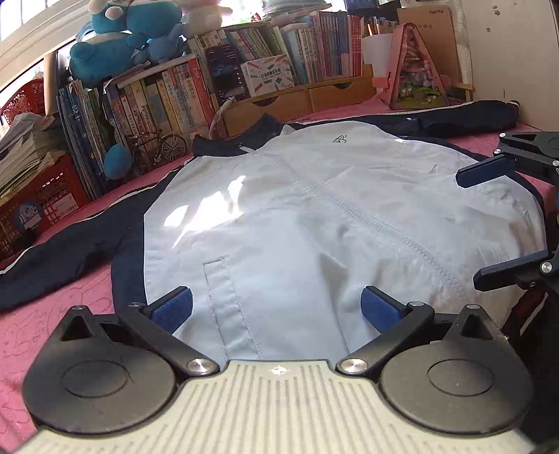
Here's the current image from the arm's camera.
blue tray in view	no
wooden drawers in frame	yes
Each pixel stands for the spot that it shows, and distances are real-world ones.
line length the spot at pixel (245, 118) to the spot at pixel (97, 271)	493 mm
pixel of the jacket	(314, 223)
